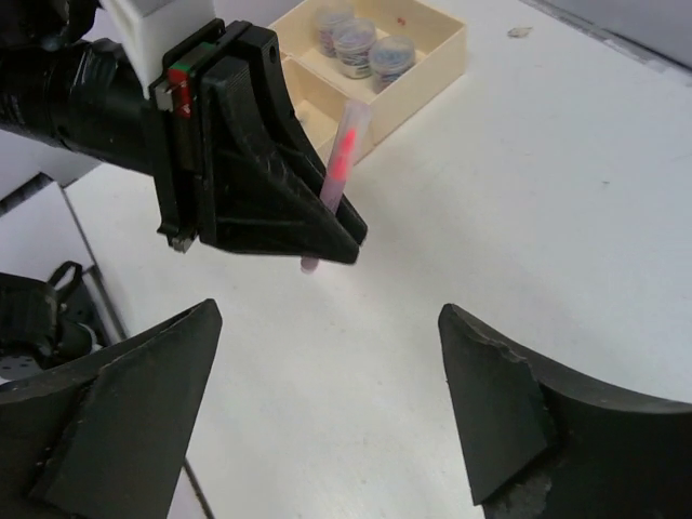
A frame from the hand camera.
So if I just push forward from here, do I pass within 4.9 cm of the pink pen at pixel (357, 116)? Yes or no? yes
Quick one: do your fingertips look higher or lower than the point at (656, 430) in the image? higher
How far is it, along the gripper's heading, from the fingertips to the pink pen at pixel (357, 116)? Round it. around 0.09 m
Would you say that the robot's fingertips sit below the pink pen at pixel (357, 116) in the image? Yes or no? yes
